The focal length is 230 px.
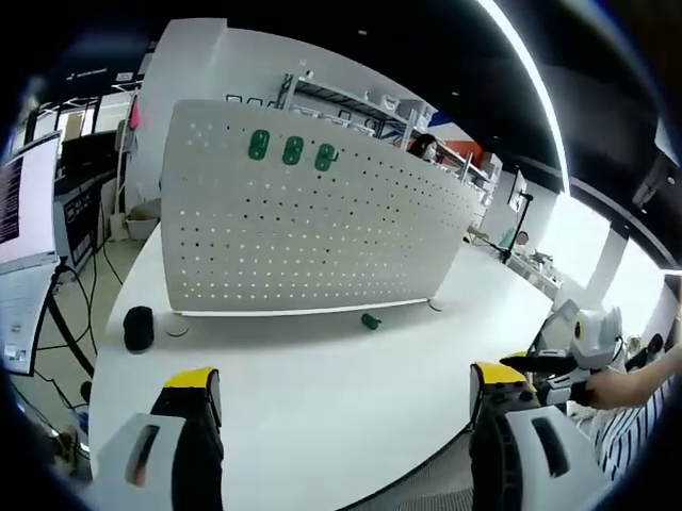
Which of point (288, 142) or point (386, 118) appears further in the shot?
point (386, 118)

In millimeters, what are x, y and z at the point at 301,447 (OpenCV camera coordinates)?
(-56, 244, 222)

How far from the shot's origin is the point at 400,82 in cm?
246.6

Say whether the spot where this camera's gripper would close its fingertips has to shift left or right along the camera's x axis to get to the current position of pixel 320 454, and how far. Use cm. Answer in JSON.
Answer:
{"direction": "left", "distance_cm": 2.8}

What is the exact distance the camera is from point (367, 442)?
0.25 m

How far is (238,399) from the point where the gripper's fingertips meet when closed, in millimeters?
246

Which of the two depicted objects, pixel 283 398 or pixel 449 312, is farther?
pixel 449 312

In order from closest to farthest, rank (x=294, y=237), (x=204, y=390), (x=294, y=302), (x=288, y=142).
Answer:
(x=204, y=390) → (x=288, y=142) → (x=294, y=237) → (x=294, y=302)

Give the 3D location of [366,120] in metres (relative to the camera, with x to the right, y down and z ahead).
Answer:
(0.326, -2.014, 2.704)

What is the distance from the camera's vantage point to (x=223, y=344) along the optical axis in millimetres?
334

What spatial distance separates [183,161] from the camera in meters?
0.23

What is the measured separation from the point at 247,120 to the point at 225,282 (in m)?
0.27

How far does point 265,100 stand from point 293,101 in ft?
1.12

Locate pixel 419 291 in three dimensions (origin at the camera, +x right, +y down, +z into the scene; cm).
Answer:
(22.4, 8.0, 63.2)

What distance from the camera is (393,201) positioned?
1.391 ft

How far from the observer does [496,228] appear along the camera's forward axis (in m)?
4.27

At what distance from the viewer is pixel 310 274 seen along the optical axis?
1.410 feet

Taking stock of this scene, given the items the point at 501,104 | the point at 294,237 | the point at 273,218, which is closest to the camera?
the point at 273,218

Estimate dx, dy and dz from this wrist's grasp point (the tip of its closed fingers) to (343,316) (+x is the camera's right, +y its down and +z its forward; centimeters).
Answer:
(0.4, 7.0, 38.2)

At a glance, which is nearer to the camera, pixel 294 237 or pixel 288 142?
pixel 288 142

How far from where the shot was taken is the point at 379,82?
240.0 centimetres

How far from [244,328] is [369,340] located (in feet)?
0.84

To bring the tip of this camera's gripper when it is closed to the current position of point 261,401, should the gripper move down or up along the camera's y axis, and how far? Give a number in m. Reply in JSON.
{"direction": "down", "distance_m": 0.151}

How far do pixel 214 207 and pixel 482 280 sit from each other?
121.2cm

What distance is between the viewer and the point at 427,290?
0.65 meters

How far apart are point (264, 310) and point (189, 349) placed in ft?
0.57

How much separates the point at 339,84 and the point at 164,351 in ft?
10.42
